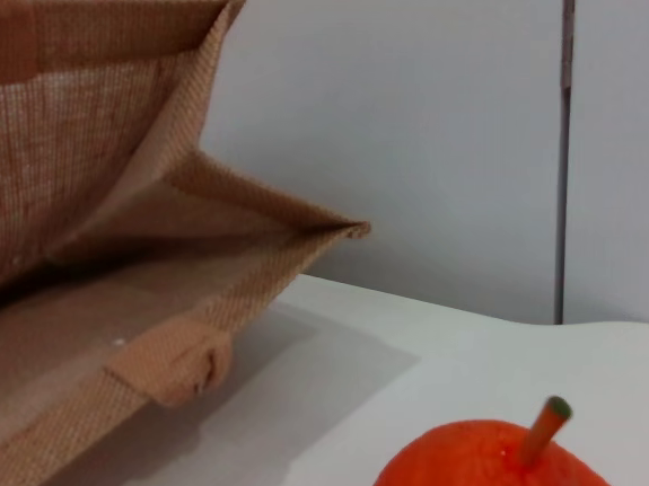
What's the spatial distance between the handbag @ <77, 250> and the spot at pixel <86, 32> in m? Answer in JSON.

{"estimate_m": 0.127}

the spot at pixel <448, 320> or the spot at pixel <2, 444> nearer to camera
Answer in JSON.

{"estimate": "spot at pixel <2, 444>"}

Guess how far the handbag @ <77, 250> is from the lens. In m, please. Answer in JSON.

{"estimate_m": 0.332}

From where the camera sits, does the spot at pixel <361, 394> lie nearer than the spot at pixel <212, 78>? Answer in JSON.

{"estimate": false}

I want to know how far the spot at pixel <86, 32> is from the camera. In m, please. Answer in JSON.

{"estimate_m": 0.239}

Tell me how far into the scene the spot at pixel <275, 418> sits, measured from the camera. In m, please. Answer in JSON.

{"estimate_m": 0.277}

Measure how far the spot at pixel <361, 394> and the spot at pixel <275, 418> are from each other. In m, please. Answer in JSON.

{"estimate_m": 0.037}

